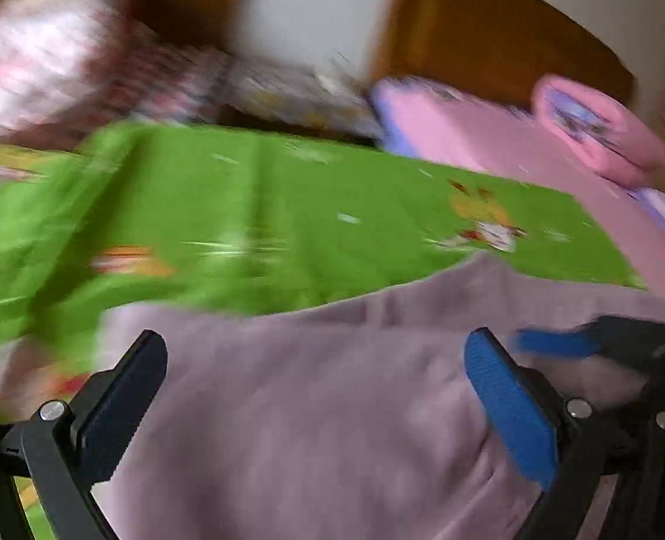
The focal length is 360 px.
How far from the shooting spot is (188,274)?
25.4 cm

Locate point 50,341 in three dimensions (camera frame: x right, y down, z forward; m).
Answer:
(-0.179, 0.051, 0.180)

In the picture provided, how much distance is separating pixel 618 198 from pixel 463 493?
1.408 metres

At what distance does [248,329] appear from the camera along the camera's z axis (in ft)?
0.618

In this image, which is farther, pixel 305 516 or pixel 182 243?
pixel 182 243

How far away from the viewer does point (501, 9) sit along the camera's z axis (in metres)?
1.151

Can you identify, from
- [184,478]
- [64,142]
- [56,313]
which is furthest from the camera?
[64,142]

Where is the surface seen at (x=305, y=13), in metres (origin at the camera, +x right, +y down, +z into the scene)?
(-0.098, -1.008, 1.184)

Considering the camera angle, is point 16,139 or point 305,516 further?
point 16,139

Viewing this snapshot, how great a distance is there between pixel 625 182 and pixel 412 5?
1189 mm

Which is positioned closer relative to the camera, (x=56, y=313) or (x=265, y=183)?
(x=56, y=313)

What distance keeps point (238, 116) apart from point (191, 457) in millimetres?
1093

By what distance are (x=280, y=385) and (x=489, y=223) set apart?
1.162 feet

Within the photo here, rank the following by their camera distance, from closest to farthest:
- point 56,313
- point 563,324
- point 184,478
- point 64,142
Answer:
point 184,478 < point 56,313 < point 563,324 < point 64,142

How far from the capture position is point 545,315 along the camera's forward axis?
307mm

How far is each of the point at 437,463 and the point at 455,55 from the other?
152.7cm

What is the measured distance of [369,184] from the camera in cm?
41.3

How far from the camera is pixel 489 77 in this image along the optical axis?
1.336 metres

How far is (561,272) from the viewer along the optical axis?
15.68 inches

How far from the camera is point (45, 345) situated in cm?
17.6

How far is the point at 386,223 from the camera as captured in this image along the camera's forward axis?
1.209ft

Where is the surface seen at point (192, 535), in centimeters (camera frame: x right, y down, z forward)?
(-5.6, 11.3, 11.4)

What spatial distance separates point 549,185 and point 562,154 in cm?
46.8
